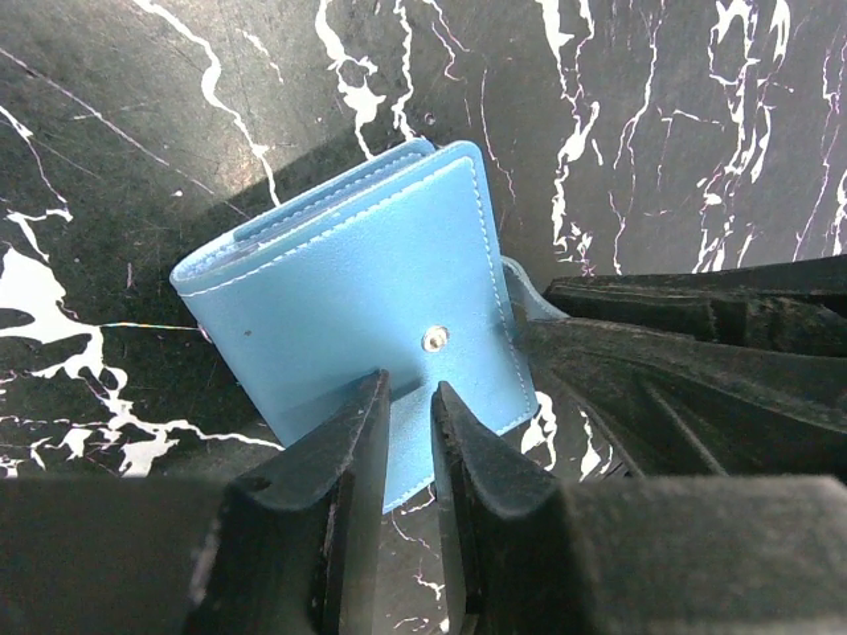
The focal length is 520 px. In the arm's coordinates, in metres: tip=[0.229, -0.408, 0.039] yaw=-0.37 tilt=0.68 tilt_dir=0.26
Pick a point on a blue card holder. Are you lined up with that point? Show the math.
Blue card holder: at (368, 274)
Spot straight below the gripper: (404, 383)
Error right in the image ≈ -0.011 m
Error up in the image ≈ 0.037 m
Image right, in the arm's axes = (cos(yaw), sin(yaw)) = (cos(-0.37), sin(-0.37)) = (0.932, -0.362)
Image up, in the arm's axes = (-sin(yaw), cos(yaw)) = (0.362, 0.932)
Move = error right · image right + error up · image up = -0.011 · (0.932, -0.362) + 0.037 · (0.362, 0.932) = (0.003, 0.038) m
New position = tip + move = (0.229, -0.408) + (0.003, 0.038) = (0.232, -0.370) m
Length of the move = √(0.003² + 0.038²) = 0.038 m
Lined up (within 0.02 m)? 0.038 ≥ 0.02, so no
